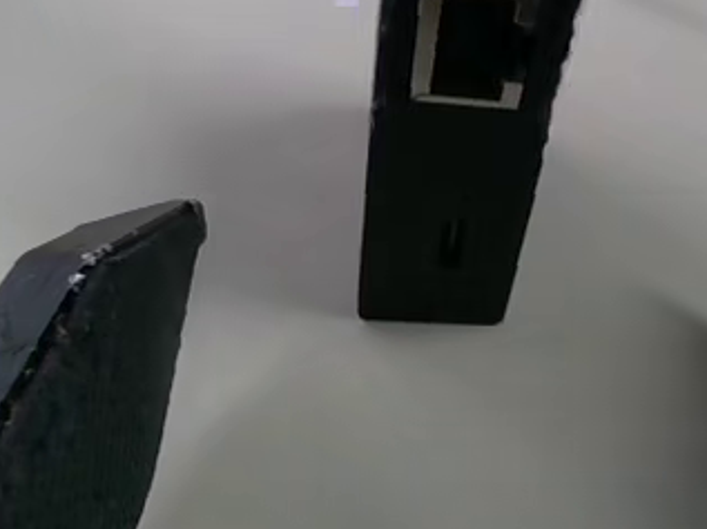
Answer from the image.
**Question:** What's the camera's distance to the small black box at (471, 36)? In cm, please.
**Answer:** The estimated depth of the small black box at (471, 36) from the camera is 8.6 centimetres.

**Question:** How far away does the surface at (85, 262) sit from the point where this was shot? In cm, please.
**Answer:** The distance from the camera to the surface at (85, 262) is 7.6 centimetres.

**Question:** Tell me how far into the scene the surface at (578, 487) sits, measured from the camera. In cm, please.
**Answer:** The estimated depth of the surface at (578, 487) from the camera is 10.2 centimetres.

**Question:** Compute the depth of the surface at (429, 164) in camera coordinates. In cm, please.
**Answer:** The surface at (429, 164) sits 9.5 centimetres from the camera.

**Question:** When you look at this photo, can you tell me which of the two, the surface at (121, 523) or the surface at (340, 389), is positioned farther away from the camera that took it?
**Answer:** Of the surface at (121, 523) and the surface at (340, 389), the more remote from the camera is the surface at (340, 389).

**Question:** How far apart, point to point, are the surface at (130, 503) and the small black box at (471, 36)? In cm, please.
**Answer:** Measured in 3D, the distance from the surface at (130, 503) to the small black box at (471, 36) is 5.4 centimetres.

